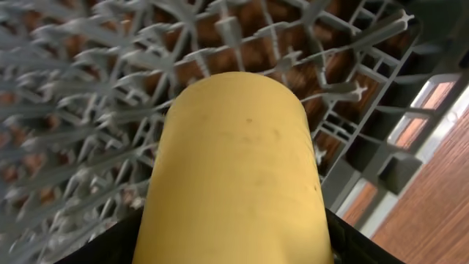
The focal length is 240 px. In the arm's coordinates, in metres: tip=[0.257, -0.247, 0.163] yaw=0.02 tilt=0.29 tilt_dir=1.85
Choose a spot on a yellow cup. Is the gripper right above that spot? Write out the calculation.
Yellow cup: at (234, 161)
Spot straight below the gripper: (244, 142)
Error right in the image ~ 0.002 m
Error up in the image ~ 0.030 m, after correcting for the viewing angle (in raw pixels, the point is below the landing spot)
Image right, in the arm's axes = (cos(yaw), sin(yaw)) = (cos(0.02), sin(0.02)) = (1.000, 0.020)
Image up, in the arm's axes = (-sin(yaw), cos(yaw)) = (-0.020, 1.000)
Move = error right * image right + error up * image up = 0.002 * (1.000, 0.020) + 0.030 * (-0.020, 1.000) = (0.001, 0.030) m
Goal = tip + move = (0.257, -0.247) + (0.001, 0.030) = (0.258, -0.217) m
Distance to move = sqrt(0.001**2 + 0.030**2) = 0.030 m
Lined up (within 0.02 m)? 0.030 >= 0.02, so no
